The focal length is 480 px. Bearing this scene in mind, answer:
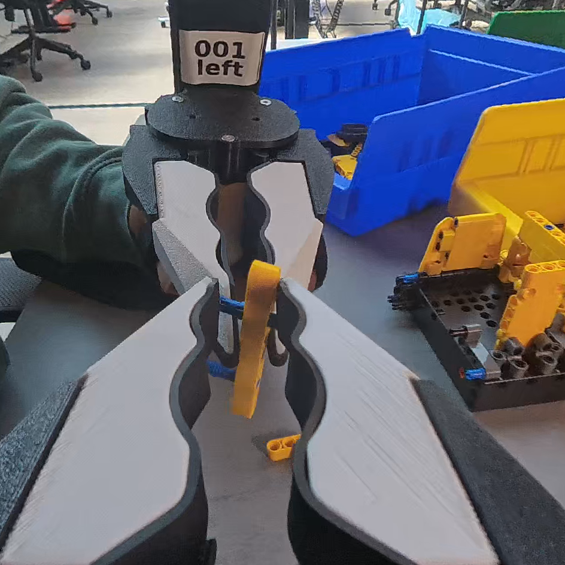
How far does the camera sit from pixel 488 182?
0.395m

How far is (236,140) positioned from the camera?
223 millimetres

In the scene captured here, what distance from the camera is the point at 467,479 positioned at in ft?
0.242

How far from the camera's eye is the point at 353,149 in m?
0.569

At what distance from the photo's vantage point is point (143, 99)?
315.7 centimetres

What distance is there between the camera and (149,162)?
212mm

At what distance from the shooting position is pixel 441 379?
291 millimetres

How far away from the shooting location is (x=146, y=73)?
356.9cm

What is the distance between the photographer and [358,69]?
0.581 m
